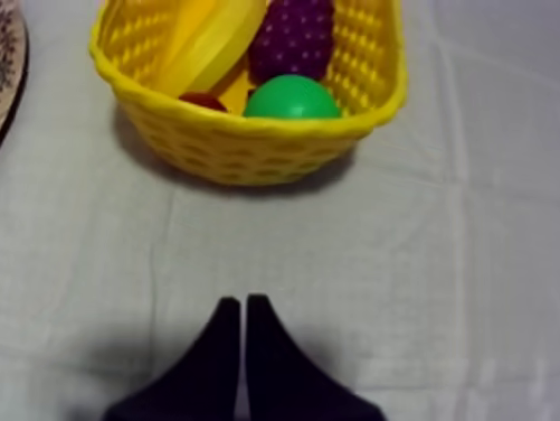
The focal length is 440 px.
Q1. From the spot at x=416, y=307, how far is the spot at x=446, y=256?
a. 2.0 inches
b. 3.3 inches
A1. a

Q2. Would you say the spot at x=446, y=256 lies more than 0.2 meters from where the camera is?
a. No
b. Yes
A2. b

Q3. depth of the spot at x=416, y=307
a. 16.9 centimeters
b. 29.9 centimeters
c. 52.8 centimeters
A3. b

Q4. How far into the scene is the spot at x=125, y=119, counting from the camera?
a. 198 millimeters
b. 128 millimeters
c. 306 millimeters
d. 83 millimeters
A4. c

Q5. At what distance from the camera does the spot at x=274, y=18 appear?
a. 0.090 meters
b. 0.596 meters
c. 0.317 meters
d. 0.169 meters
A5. c

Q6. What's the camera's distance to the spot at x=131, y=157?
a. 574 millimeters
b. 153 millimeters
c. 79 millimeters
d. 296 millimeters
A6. d

